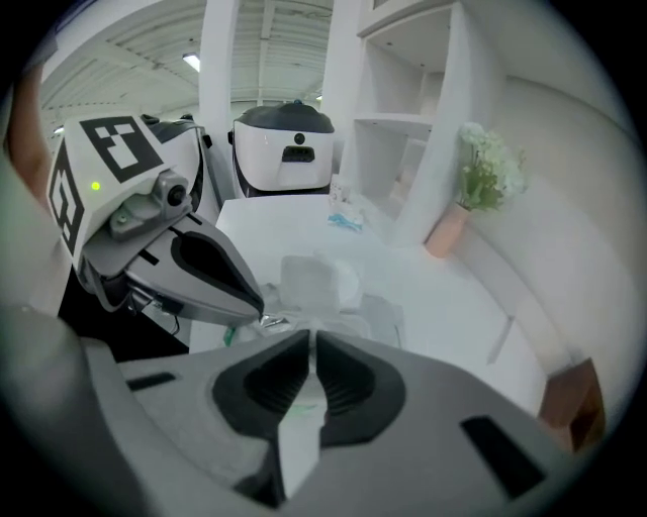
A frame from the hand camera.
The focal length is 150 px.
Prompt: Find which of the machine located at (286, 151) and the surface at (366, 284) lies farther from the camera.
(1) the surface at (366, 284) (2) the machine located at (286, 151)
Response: 2

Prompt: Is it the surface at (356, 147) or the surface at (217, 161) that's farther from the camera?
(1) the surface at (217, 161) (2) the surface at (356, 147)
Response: 1

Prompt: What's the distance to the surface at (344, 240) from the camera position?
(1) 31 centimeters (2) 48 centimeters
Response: 1

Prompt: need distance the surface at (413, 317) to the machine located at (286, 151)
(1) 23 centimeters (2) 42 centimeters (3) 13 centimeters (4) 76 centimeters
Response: 4

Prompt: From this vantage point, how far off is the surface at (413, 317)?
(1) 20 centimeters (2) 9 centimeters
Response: 1

